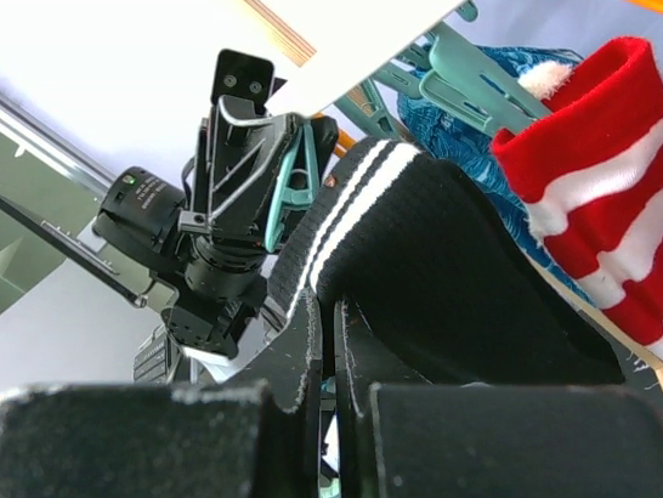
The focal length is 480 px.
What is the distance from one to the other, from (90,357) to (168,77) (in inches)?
69.02

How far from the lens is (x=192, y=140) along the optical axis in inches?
24.97

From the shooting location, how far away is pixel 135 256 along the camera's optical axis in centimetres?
35.2

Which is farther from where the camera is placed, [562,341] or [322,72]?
[322,72]

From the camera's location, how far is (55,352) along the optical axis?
193.3 centimetres

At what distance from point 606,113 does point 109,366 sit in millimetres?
2202

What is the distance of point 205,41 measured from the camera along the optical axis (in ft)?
1.849

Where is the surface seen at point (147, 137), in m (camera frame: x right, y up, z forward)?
(-0.249, 0.150, 0.640)

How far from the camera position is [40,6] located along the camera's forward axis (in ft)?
1.848

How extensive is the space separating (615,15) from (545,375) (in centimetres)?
53.1

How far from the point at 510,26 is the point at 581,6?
7.5cm

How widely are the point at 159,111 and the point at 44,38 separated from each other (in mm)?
160

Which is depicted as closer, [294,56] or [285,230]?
[285,230]

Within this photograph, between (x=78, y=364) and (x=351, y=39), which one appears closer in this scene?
(x=351, y=39)

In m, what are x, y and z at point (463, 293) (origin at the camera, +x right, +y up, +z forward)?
(0.037, -0.012, 0.134)

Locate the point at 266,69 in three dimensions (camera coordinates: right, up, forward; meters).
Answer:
(-0.046, 0.127, 0.335)

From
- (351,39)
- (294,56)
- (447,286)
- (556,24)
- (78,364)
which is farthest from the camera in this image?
(78,364)

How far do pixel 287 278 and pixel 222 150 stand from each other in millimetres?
153

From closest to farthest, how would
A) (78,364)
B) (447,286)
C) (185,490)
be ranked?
(185,490), (447,286), (78,364)

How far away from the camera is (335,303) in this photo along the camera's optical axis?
0.131 meters

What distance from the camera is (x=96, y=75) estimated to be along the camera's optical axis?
602 millimetres

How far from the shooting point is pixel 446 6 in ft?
0.483

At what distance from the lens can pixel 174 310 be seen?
1.251 feet
